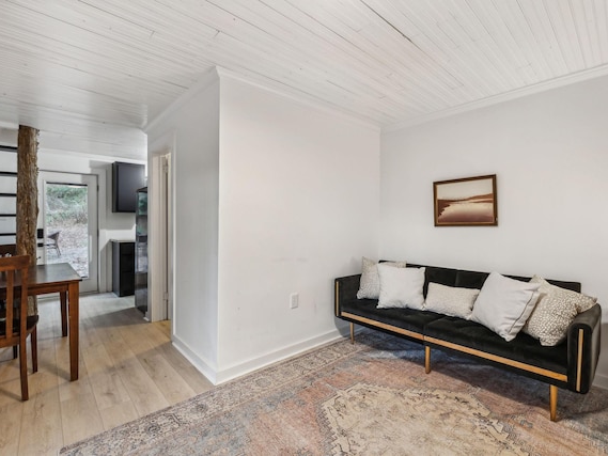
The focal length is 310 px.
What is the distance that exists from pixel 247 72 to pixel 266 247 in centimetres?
136

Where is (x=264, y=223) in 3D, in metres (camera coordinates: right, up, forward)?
(-0.33, 0.03, 2.58)

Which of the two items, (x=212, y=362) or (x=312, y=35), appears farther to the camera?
(x=212, y=362)

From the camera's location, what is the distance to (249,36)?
6.15 ft

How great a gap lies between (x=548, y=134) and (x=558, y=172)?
0.33 meters

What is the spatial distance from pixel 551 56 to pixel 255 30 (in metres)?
2.01

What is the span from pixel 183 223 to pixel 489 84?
115 inches

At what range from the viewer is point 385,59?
7.08 ft

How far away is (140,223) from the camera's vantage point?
4.10 meters

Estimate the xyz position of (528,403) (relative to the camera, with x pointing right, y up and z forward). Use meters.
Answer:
(1.50, -1.17, 2.09)

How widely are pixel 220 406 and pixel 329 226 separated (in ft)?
5.91

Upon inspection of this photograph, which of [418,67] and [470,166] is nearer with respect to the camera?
[418,67]

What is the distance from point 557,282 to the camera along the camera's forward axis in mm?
2439

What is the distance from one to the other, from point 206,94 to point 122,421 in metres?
2.35

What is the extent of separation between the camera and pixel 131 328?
3499mm

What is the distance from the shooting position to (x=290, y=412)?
6.47 feet

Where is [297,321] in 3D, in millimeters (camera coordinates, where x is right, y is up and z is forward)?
(-62, -871, 2872)

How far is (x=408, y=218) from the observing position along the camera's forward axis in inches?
138

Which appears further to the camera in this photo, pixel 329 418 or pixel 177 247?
pixel 177 247

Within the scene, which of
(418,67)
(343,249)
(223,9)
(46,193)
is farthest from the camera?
(46,193)

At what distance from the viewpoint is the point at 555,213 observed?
100 inches

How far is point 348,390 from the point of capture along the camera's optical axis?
87.9 inches

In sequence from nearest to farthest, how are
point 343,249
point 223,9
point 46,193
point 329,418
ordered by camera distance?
point 223,9 → point 329,418 → point 343,249 → point 46,193
